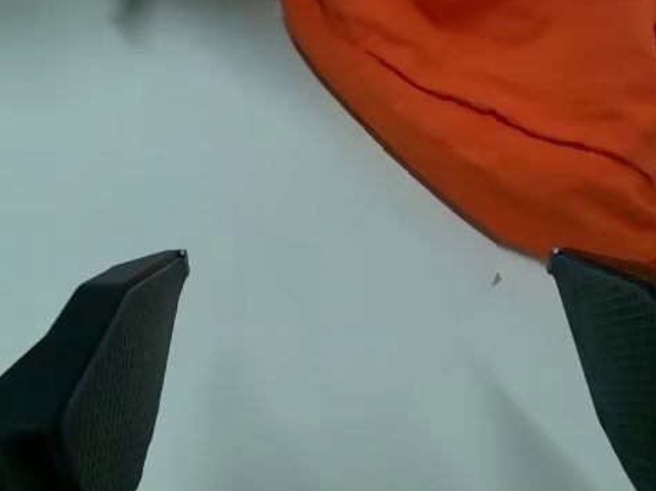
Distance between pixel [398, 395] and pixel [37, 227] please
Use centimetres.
14.3

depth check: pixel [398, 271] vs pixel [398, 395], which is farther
pixel [398, 271]

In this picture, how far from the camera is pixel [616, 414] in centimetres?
8.4

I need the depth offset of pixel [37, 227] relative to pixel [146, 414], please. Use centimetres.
11.7

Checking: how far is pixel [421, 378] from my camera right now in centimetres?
17.9

